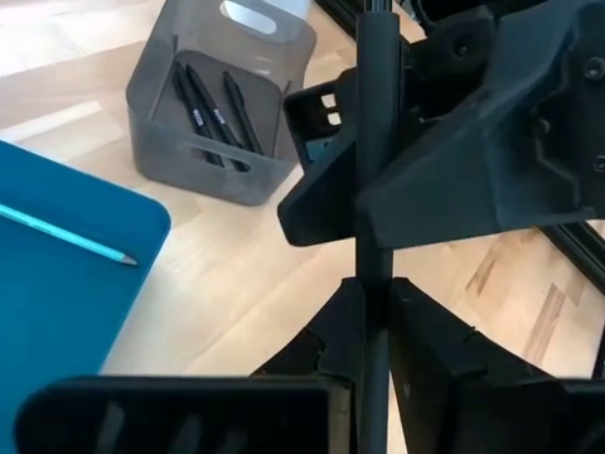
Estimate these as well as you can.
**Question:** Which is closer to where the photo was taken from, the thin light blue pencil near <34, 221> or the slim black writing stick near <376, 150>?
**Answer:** Looks like the slim black writing stick.

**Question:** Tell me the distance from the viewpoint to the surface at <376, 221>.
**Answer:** Depth: 9.2 cm.

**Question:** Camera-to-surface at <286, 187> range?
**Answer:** 41.9 cm.

